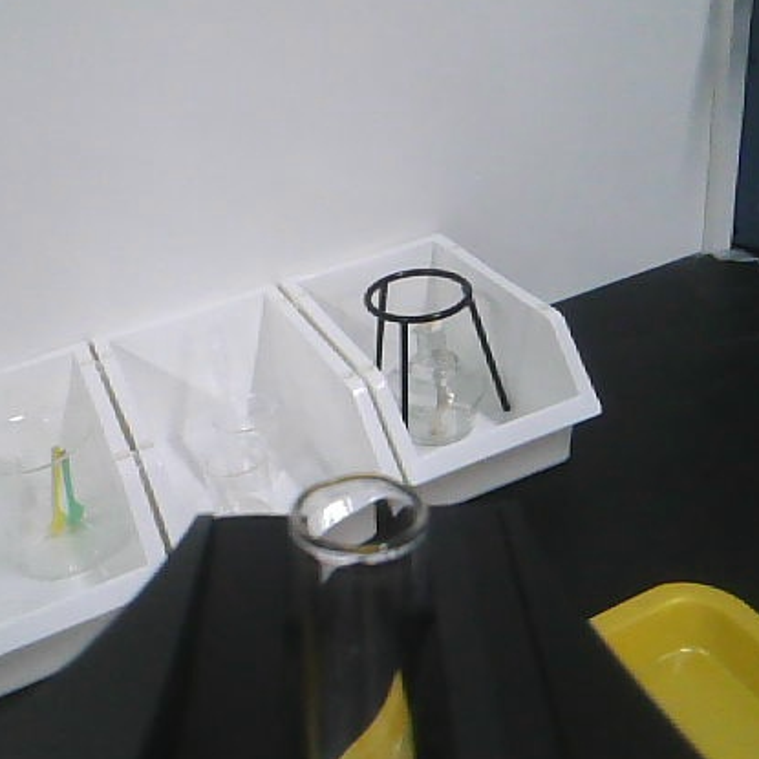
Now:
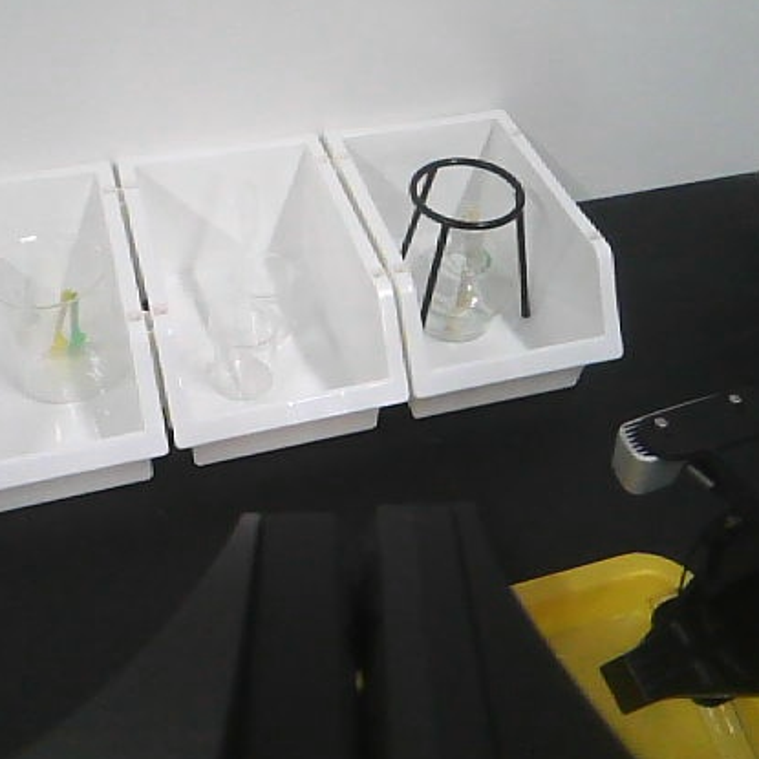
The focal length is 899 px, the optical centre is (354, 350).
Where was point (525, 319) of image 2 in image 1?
[506, 412]
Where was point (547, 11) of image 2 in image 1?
[456, 140]
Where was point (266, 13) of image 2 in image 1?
[206, 182]
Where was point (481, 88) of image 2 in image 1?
[415, 218]
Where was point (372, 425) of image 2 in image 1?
[372, 531]
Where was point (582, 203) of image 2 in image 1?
hidden
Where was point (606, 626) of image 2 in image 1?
[655, 667]
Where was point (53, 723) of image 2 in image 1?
out of view
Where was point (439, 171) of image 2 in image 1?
[390, 285]
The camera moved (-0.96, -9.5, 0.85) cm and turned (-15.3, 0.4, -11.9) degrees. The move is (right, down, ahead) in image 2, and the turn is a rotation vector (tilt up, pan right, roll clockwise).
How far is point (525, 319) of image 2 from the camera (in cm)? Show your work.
Same point in image 1: (506, 412)
Lens distortion: small
Without the rotation = (506, 412) rotated by (15.3, -0.4, 11.9) degrees = (510, 201)
Disparity in y = 201 - 319 = -118 px
Pixels from centre = 201 - 350 = -149 px
Depth = (focal length * move down - pixels from centre * move ahead) / disparity = (899 * (-9.5) - (-149) * 0.85) / (-118) = (-8540.5 - (-126.65)) / (-118) = -8413.85 / (-118) = 71.3 cm
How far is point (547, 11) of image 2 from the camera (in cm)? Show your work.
Same point in image 1: (456, 140)
Lens distortion: small
Without the rotation = (456, 140) rotated by (15.3, -0.4, 11.9) degrees = (532, -106)
Disparity in y = -106 - 11 = -117 px
Pixels from centre = -106 - 350 = -456 px
Depth = (focal length * move down - pixels from centre * move ahead) / disparity = (899 * (-9.5) - (-456) * 0.85) / (-117) = (-8540.5 - (-387.6)) / (-117) = -8152.9 / (-117) = 69.7 cm
